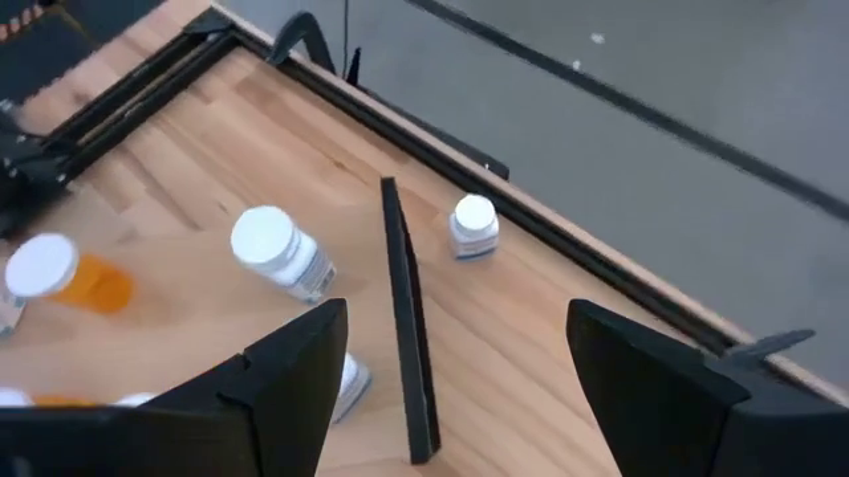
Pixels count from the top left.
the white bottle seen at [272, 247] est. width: 4 centimeters.
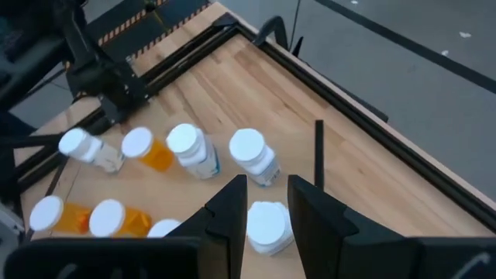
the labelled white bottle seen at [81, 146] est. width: 4 centimeters.
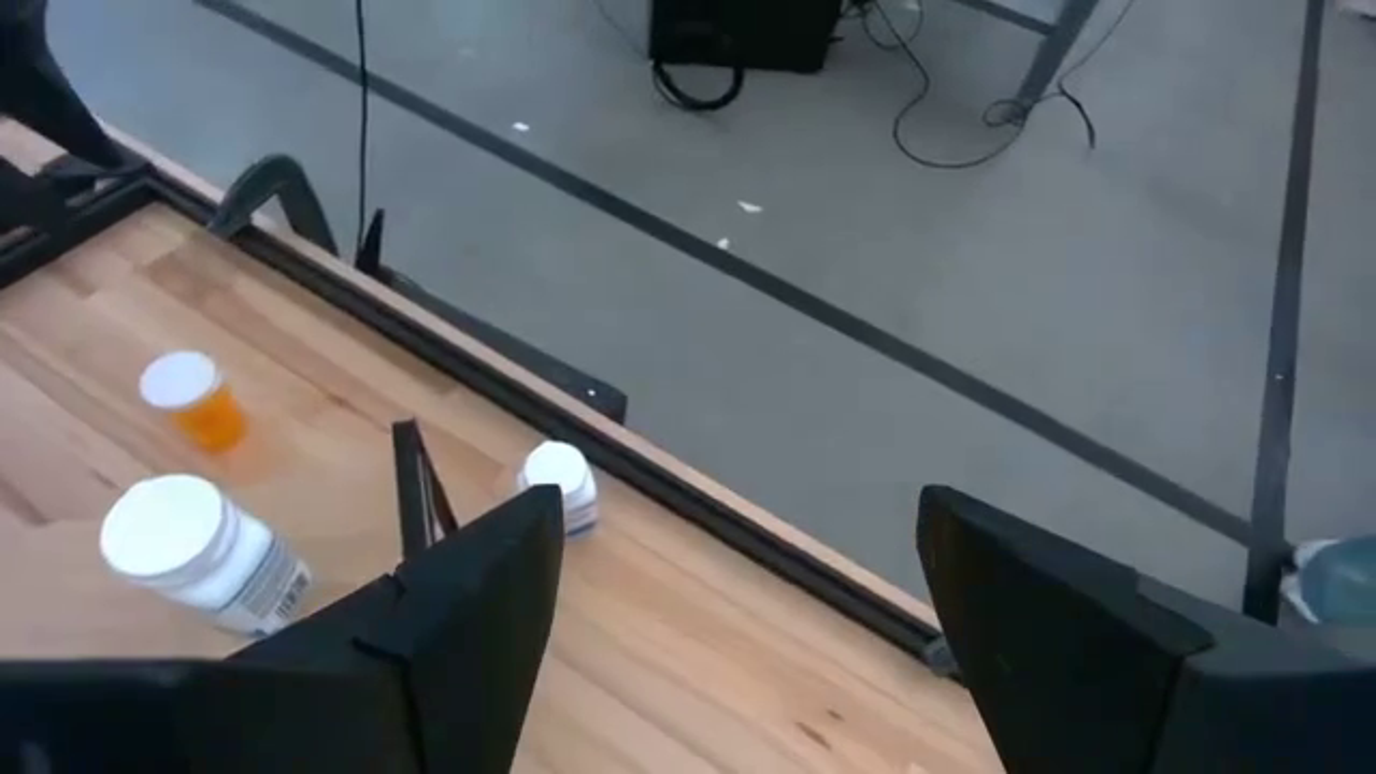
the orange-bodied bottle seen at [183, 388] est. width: 5 centimeters.
